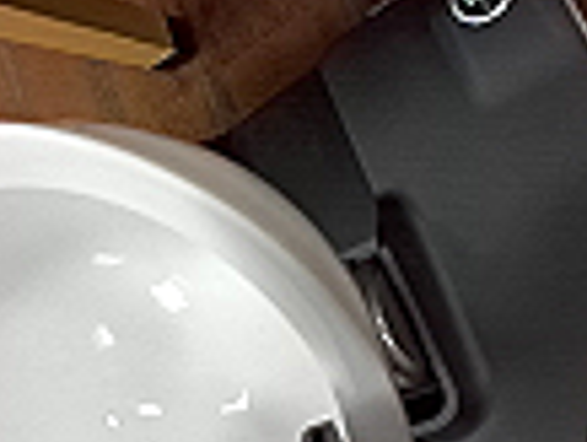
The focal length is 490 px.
> Compute the depth of pixel 401,40 in camera coordinates. Use inches.
About 18.9 inches.
> Compare the depth of pixel 40,169 and pixel 158,428. Which is farther?
Pixel 158,428, I'd say.
> When you look at this picture and think about how far things are from the camera, which would you say is nearer, pixel 191,185 or pixel 315,363?
Pixel 191,185 is the nearer one.
> What's the straight distance from pixel 115,67 over to pixel 433,374, in inches?
Estimated: 37.5 inches.
> Which has more distance from the camera: pixel 115,67 or pixel 433,374?
Pixel 115,67 is further away.
> Distance, pixel 401,40 to pixel 315,363, in inches?
About 16.1 inches apart.
